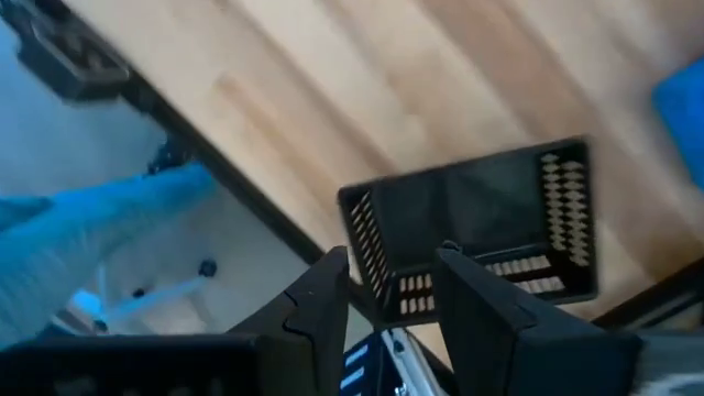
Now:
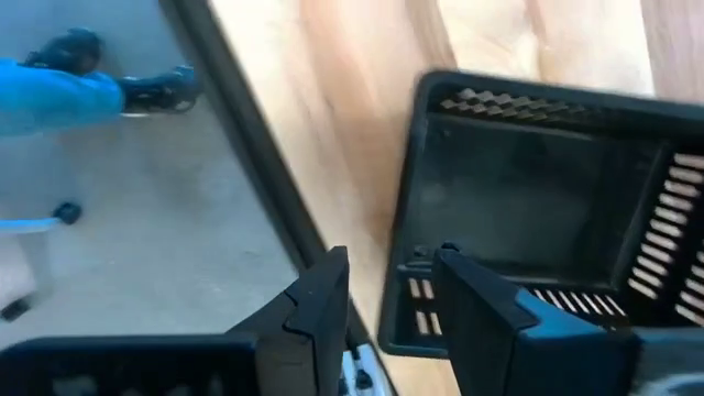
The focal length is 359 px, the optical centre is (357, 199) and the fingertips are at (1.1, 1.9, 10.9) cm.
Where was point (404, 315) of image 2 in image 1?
[392, 304]
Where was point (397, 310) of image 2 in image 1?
[388, 302]
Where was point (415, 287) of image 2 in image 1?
[403, 284]
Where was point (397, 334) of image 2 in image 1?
[385, 317]
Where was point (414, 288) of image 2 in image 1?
[402, 285]
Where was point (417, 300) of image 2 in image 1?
[402, 293]
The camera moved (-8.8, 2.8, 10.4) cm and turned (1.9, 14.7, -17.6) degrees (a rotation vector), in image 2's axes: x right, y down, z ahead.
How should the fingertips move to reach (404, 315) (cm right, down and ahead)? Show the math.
In image 1: (392, 304)
Lens distortion: small
Corrected for the turn = (392, 304) rotated by (-1.9, -14.7, 17.6) degrees = (264, 311)
Shift in x = 264 - 404 = -140 px
Pixels from centre = 264 - 357 = -93 px
Depth = (focal length * move right - pixels from centre * move ahead) / shift = (359 * (-8.8) - (-93) * 10.4) / (-140) = (-3159.2 - (-967.2)) / (-140) = -2192 / (-140) = 15.7 cm
Right of the camera = (x - centre x) * depth / focal length = (404 - 357) * 15.7 / 359 = 2.1 cm
Down from the camera = (y - centre y) * depth / focal length = (315 - 199) * 15.7 / 359 = 5.1 cm
From the fingertips = (right, down, depth) - fingertips = (2.1, 5.1, 15.7) - (1.1, 1.9, 10.9) = (1.0, 3.2, 4.8) cm
If I closed now, would that point be between the fingertips? no
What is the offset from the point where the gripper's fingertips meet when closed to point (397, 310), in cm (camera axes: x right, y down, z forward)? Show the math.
In image 1: (388, 302)
Lens distortion: small
Corrected for the turn = (388, 302) rotated by (-1.9, -14.7, 17.6) degrees = (261, 308)
Shift in x = 261 - 397 = -136 px
Pixels from centre = 261 - 357 = -96 px
Depth = (focal length * move right - pixels from centre * move ahead) / shift = (359 * (-8.8) - (-96) * 10.4) / (-136) = (-3159.2 - (-998.4)) / (-136) = -2160.8 / (-136) = 15.9 cm
Right of the camera = (x - centre x) * depth / focal length = (397 - 357) * 15.9 / 359 = 1.8 cm
Down from the camera = (y - centre y) * depth / focal length = (310 - 199) * 15.9 / 359 = 4.9 cm
From the fingertips = (right, down, depth) - fingertips = (1.8, 4.9, 15.9) - (1.1, 1.9, 10.9) = (0.7, 3.0, 5.0) cm
If I closed now, would that point be between the fingertips? no
